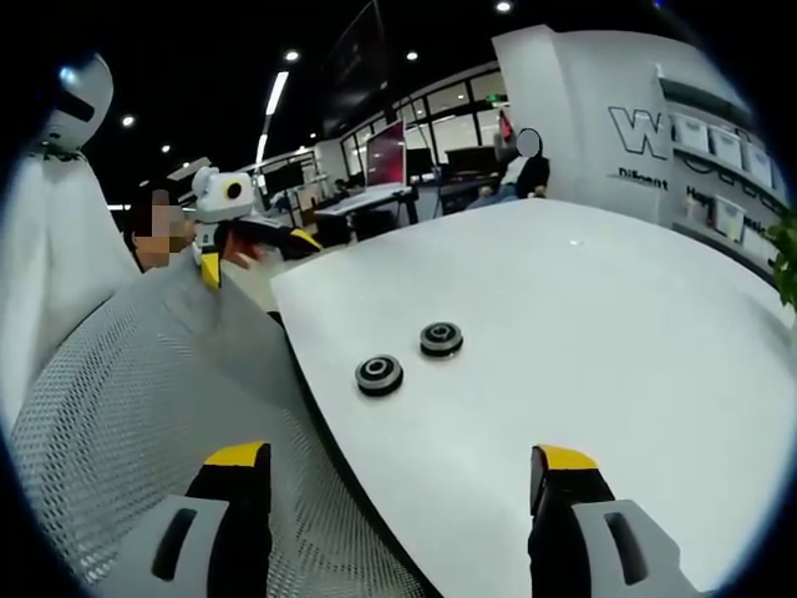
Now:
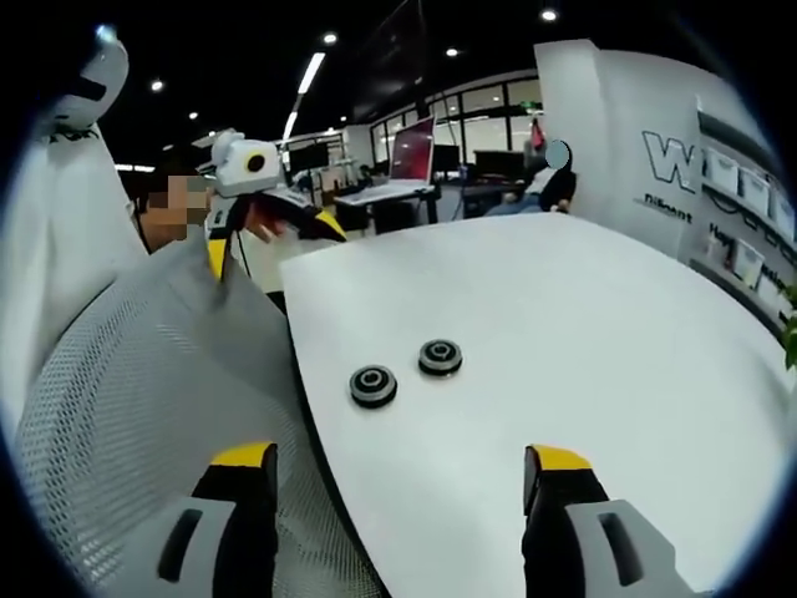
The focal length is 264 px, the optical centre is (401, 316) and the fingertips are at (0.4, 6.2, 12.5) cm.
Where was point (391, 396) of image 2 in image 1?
[398, 382]
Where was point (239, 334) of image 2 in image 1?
[236, 343]
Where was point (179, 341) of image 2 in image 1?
[180, 350]
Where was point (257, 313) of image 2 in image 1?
[252, 323]
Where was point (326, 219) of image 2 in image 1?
[305, 237]
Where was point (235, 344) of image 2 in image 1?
[236, 350]
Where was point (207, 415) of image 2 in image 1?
[213, 415]
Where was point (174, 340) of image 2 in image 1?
[175, 348]
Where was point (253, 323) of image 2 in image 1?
[249, 332]
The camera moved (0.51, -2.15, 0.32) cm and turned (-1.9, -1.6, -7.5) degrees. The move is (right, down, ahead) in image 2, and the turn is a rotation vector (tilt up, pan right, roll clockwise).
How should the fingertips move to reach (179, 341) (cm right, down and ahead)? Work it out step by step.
Same point in image 1: (180, 350)
Lens distortion: too large to triangulate
Depth ≈ 14.9 cm
Right of the camera ≈ -17.1 cm
Down from the camera ≈ 2.0 cm
Offset = (right, down, depth) - fingertips = (-17.1, 2.0, 14.9) - (0.4, 6.2, 12.5) = (-17.5, -4.2, 2.4) cm
Between the fingers? no
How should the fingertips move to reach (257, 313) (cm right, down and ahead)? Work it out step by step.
Same point in image 1: (252, 323)
Lens distortion: too large to triangulate
Depth ≈ 30.0 cm
Right of the camera ≈ -18.4 cm
Down from the camera ≈ -0.4 cm
Offset = (right, down, depth) - fingertips = (-18.4, -0.4, 30.0) - (0.4, 6.2, 12.5) = (-18.8, -6.6, 17.5) cm
Between the fingers? no
